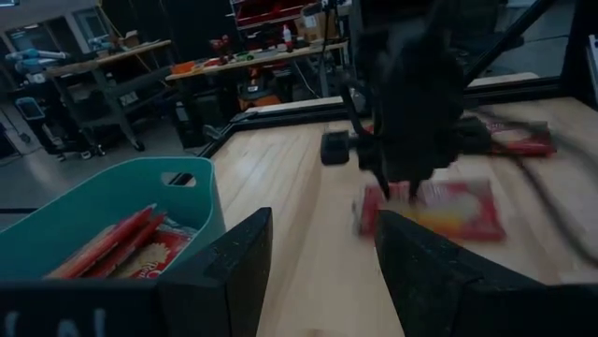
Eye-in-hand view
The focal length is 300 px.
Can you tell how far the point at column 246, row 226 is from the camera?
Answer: 8.9 cm.
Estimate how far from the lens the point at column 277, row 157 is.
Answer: 61.0 cm.
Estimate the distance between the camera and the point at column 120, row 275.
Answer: 31.0 cm.
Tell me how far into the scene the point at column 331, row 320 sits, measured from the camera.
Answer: 28.2 cm.
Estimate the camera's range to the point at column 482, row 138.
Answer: 32.4 cm.
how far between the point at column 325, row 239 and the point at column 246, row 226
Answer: 30.3 cm.
